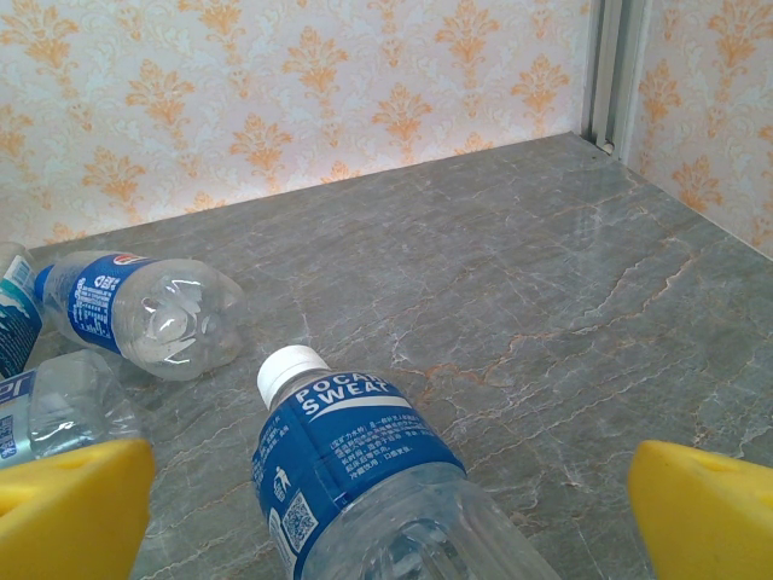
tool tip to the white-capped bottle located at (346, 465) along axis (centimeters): 3.0
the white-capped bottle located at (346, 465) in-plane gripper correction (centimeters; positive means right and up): -1.3, -3.2
